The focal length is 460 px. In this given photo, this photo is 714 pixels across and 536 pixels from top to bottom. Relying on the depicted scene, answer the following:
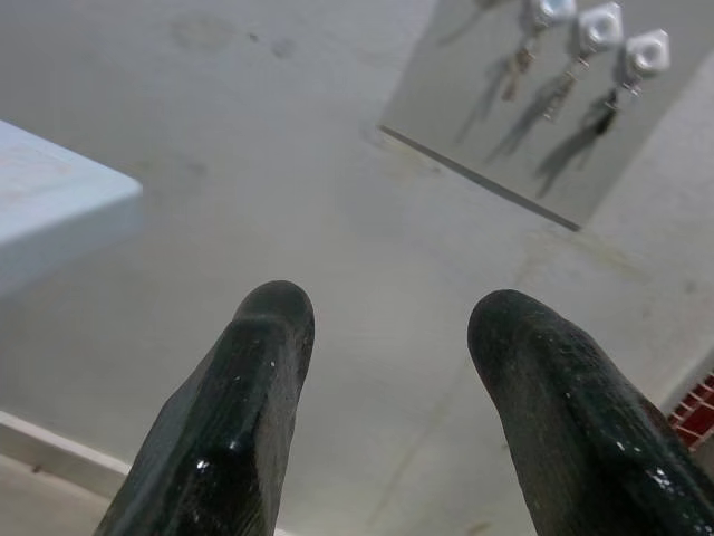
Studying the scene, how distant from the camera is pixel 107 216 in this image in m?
0.39

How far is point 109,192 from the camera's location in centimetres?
40.4

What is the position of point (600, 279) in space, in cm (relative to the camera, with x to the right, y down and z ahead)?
(33.0, 1.2, 63.1)

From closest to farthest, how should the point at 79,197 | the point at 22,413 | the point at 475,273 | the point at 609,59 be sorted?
the point at 79,197, the point at 609,59, the point at 475,273, the point at 22,413

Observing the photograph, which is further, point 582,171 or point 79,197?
point 582,171

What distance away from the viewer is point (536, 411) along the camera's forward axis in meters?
0.07

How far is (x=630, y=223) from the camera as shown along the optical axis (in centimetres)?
59.6

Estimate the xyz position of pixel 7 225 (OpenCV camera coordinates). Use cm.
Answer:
(-24.7, -3.2, 31.0)

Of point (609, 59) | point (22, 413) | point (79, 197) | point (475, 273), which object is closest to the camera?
point (79, 197)

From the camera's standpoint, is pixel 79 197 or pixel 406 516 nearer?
pixel 79 197

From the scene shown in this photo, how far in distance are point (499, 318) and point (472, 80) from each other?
521mm

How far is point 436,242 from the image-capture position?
63.3 centimetres

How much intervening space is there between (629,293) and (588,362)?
662mm

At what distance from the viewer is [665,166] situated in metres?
0.56

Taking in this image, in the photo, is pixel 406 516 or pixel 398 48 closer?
pixel 398 48

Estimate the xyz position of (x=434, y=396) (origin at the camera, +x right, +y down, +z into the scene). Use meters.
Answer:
(0.115, 0.205, 0.739)

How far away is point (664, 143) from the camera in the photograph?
0.55 meters

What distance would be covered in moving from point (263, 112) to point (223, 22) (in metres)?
0.12

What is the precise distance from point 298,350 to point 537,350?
4.3cm

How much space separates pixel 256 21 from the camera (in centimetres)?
55.6

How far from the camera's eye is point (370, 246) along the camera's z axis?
2.124ft

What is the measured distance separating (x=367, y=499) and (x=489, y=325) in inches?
33.85

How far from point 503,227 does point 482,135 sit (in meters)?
0.13
